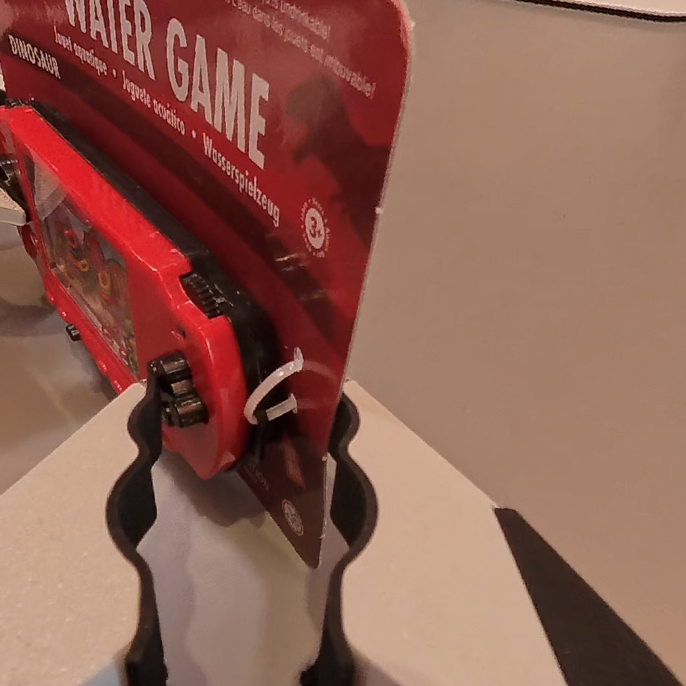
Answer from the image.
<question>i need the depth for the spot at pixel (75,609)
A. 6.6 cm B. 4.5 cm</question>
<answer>A</answer>
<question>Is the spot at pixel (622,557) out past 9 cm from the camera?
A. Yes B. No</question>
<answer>A</answer>
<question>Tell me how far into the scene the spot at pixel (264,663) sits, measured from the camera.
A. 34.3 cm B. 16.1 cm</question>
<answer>B</answer>
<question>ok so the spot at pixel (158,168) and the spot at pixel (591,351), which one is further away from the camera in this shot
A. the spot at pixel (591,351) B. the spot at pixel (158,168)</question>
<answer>A</answer>
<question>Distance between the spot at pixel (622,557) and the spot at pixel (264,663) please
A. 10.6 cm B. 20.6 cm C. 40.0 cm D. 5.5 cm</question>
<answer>A</answer>
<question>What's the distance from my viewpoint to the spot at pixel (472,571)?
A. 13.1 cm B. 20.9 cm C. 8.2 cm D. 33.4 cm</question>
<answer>C</answer>
